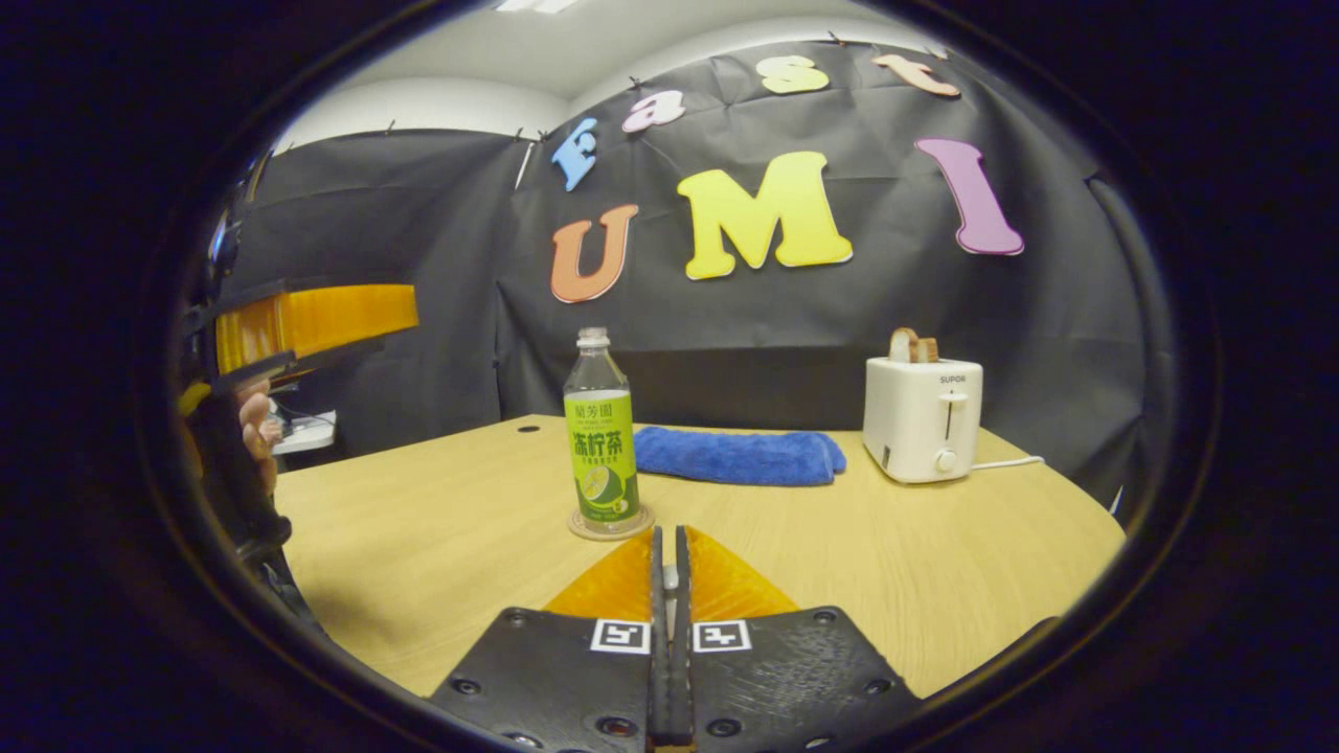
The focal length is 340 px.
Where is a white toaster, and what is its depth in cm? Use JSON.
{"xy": [923, 395], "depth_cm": 29.7}
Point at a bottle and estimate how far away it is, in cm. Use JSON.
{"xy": [597, 393], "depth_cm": 27.2}
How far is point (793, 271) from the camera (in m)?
0.57
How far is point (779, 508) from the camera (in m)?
0.33
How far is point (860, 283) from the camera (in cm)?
50.7
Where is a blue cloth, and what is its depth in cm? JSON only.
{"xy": [797, 458], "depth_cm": 42.3}
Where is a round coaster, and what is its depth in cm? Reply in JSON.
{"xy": [643, 519], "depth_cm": 31.9}
